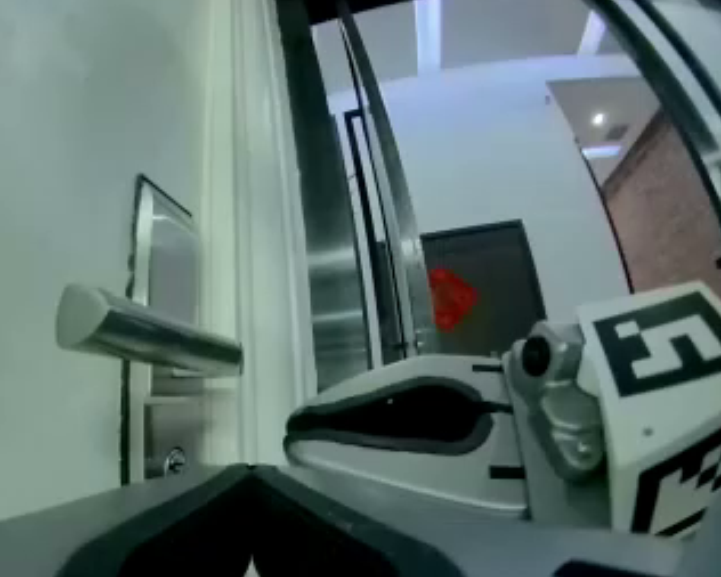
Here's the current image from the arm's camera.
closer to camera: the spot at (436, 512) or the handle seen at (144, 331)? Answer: The spot at (436, 512) sits closer.
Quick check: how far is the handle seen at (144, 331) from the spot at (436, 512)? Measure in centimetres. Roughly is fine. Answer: About 11 cm apart.
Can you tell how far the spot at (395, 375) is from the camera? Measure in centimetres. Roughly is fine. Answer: It's 18 cm away.
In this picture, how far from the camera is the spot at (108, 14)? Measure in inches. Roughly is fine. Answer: Somewhere near 7 in.
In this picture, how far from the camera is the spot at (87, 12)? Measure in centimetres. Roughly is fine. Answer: Close to 15 cm.
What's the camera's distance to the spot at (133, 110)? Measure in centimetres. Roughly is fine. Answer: Approximately 20 cm.
